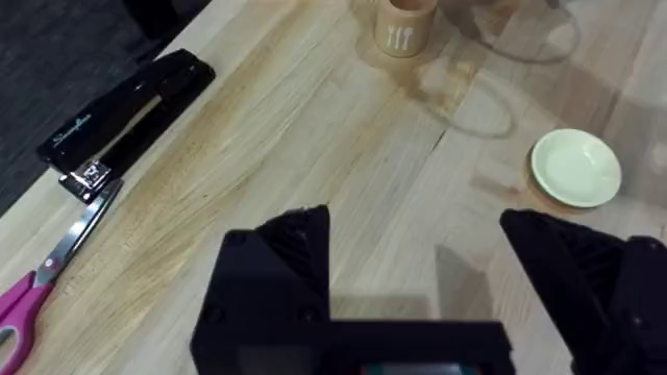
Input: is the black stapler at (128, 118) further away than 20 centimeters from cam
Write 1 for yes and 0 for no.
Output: 1
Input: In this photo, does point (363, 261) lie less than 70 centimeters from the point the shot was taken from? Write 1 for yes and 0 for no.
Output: 1
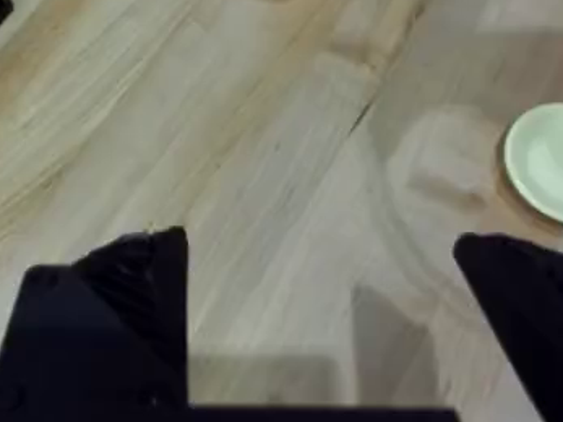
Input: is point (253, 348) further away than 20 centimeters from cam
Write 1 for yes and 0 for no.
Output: 1
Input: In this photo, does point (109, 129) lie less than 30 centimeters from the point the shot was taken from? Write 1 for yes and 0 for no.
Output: 0
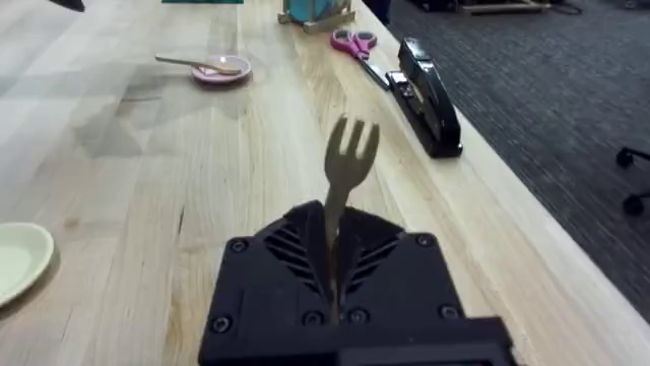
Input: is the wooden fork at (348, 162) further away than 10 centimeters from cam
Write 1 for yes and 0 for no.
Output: 1
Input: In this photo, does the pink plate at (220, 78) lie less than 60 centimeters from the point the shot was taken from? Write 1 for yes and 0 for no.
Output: 1
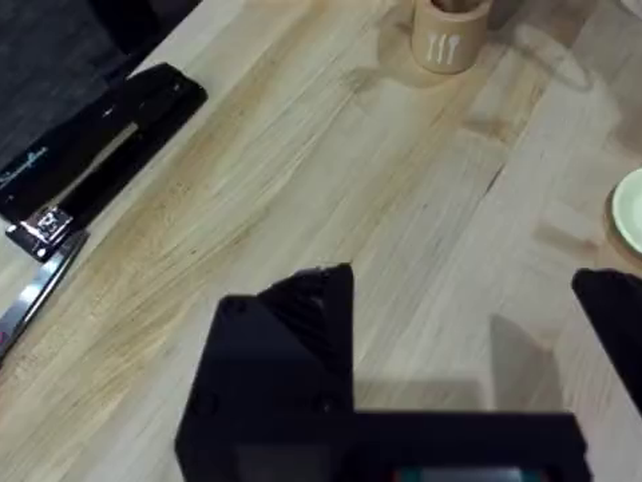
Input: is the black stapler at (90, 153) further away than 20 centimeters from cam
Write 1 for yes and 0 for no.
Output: 1
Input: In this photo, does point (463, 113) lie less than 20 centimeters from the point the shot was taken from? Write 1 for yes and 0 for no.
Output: 0
